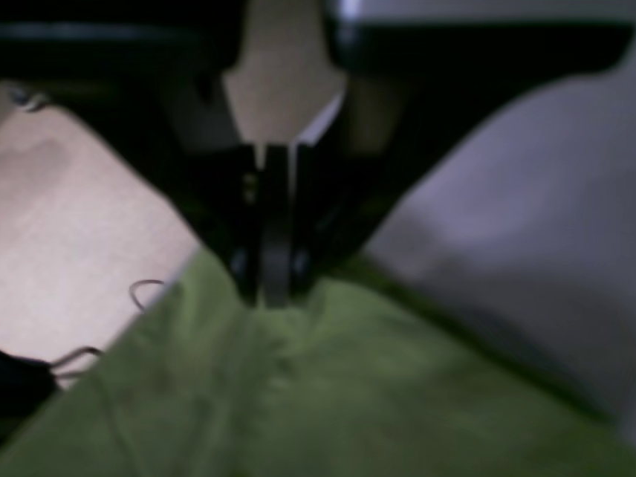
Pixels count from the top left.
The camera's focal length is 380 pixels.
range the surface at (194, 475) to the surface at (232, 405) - 2.7 cm.
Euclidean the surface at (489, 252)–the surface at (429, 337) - 4.0 cm.
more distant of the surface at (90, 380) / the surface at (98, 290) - The surface at (98, 290).
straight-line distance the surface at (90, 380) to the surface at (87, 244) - 110.0 cm.
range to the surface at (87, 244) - 110.0 cm.
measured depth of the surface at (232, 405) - 15.6 cm.
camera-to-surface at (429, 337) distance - 14.6 cm.
